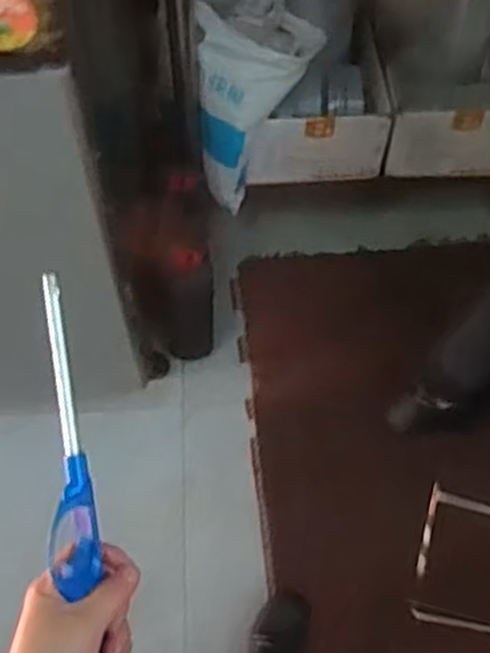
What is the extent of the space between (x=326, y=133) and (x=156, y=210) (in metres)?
0.36

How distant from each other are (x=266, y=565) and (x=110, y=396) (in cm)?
44.8

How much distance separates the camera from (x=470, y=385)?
4.433 feet

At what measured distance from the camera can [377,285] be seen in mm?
1602

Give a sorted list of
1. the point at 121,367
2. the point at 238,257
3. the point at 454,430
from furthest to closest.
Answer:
the point at 238,257
the point at 121,367
the point at 454,430

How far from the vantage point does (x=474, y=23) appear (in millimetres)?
1560

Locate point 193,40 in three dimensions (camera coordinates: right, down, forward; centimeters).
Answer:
(-8.5, -48.3, 131.8)

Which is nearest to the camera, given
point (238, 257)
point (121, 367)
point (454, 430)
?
point (454, 430)

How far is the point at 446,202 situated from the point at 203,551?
3.157 ft

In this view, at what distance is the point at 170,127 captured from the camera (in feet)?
4.83

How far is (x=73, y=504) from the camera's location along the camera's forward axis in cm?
48.6

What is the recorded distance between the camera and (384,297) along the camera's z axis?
1.59 m

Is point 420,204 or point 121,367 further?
point 420,204

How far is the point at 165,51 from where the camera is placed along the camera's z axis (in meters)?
1.37

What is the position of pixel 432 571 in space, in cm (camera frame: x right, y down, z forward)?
(34.6, 45.0, 139.3)

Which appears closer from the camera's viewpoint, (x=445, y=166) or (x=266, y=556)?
(x=266, y=556)

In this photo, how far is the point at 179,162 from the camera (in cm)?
149.3

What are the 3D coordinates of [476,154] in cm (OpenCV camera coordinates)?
(47.3, -34.9, 154.7)

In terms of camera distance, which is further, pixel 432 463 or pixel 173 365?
pixel 173 365

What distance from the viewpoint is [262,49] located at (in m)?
1.32

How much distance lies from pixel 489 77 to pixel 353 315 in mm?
577

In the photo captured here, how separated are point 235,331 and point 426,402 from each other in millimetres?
449

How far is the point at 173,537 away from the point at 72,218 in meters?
0.61
